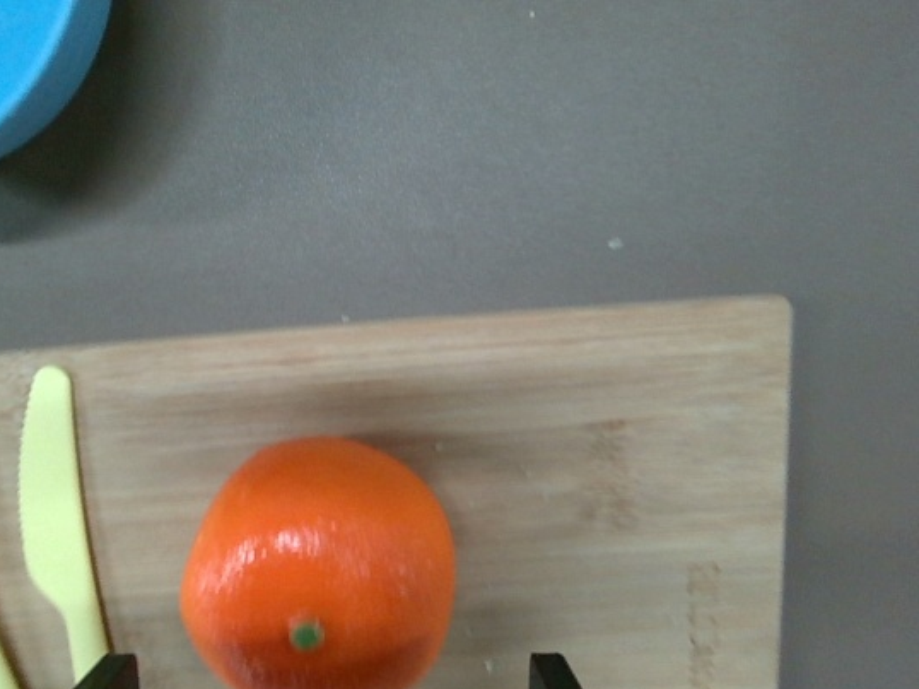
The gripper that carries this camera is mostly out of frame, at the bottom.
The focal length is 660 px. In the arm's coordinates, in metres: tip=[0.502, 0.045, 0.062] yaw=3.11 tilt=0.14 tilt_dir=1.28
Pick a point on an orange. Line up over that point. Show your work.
Orange: pixel (316, 594)
Going straight down, the gripper lands at: (336, 668)
Offset right in the image: about -0.004 m
Offset up in the image: about 0.023 m
Image right, in the arm's axes = (cos(yaw), sin(yaw)) = (cos(3.11), sin(3.11)) = (-1.000, 0.032)
Image up, in the arm's axes = (-sin(yaw), cos(yaw)) = (-0.032, -1.000)
Move = offset right * image right + offset up * image up = -0.004 * (-1.000, 0.032) + 0.023 * (-0.032, -1.000) = (0.003, -0.023) m
New position = tip + move = (0.502, 0.045) + (0.003, -0.023) = (0.505, 0.022) m
Distance to move = sqrt(0.003^2 + (-0.023)^2) = 0.023 m
Lined up before the move (within 0.02 m)? 0.023 >= 0.02, so no
